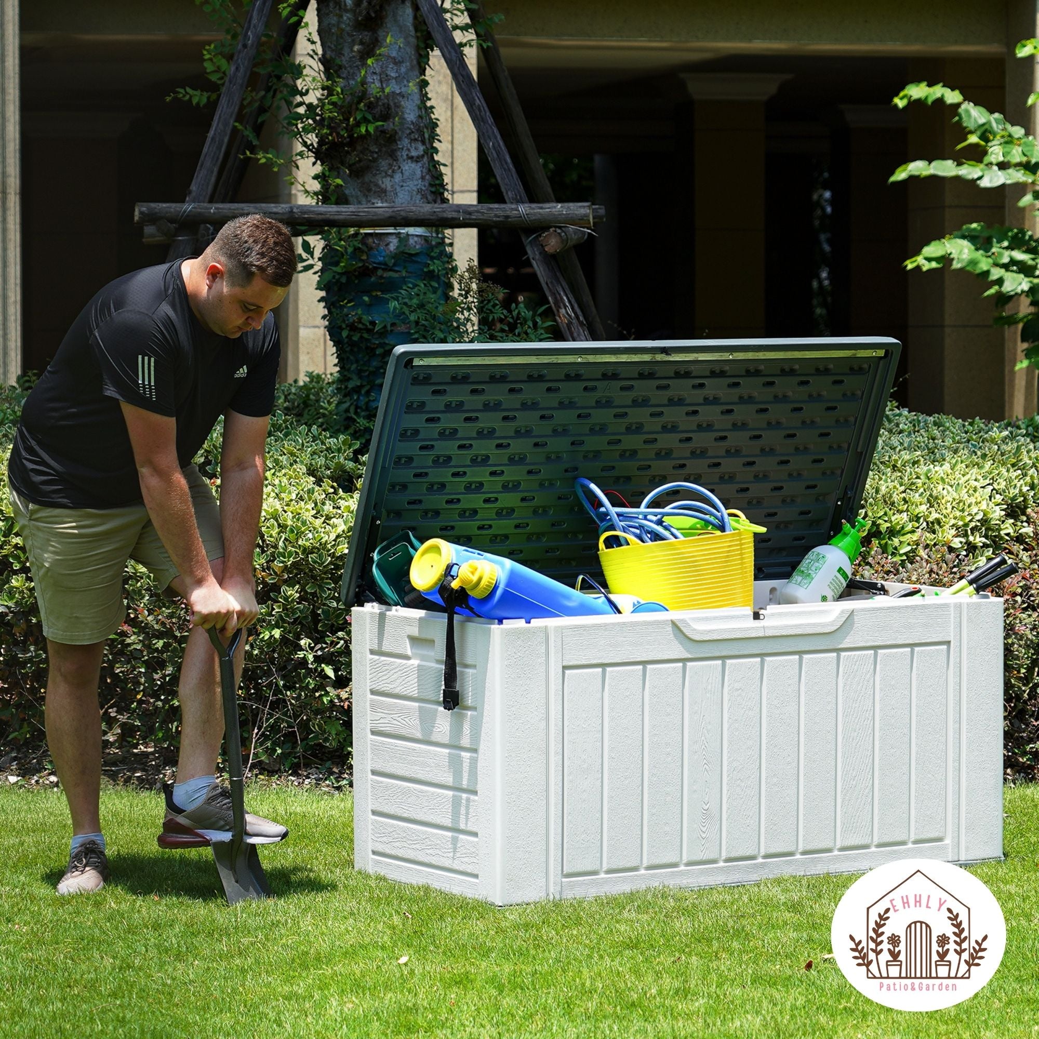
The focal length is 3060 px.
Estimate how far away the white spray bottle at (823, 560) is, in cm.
922.7
